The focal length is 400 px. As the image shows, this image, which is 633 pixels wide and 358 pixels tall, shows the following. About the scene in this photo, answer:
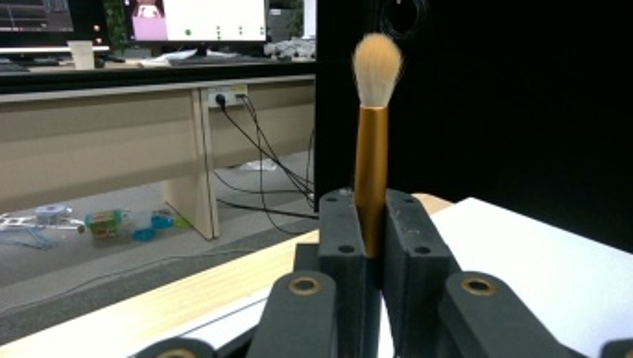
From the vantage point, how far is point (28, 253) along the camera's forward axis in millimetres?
1720

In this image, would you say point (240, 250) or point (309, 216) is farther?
point (309, 216)

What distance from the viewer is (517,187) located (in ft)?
3.838

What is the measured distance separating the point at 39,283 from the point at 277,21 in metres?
3.134

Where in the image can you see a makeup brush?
[371, 141]

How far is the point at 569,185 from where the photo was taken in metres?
1.063

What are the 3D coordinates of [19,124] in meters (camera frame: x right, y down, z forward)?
(-0.916, -0.167, 1.277)

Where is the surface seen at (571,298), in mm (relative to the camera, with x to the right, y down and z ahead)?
(255, 119, 384)

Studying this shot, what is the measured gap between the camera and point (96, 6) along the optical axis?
163.1 centimetres

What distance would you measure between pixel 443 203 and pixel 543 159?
64.5 centimetres

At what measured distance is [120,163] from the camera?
149.6 cm

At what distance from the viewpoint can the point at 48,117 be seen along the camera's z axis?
51.87 inches

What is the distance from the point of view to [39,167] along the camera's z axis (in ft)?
4.415

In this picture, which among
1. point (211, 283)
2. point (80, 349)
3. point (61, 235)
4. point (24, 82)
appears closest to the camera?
point (80, 349)

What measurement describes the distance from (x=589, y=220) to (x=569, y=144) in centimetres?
21.3

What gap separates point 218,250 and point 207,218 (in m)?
0.151

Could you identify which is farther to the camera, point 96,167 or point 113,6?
point 113,6

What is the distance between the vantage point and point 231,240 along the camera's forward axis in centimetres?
183.6
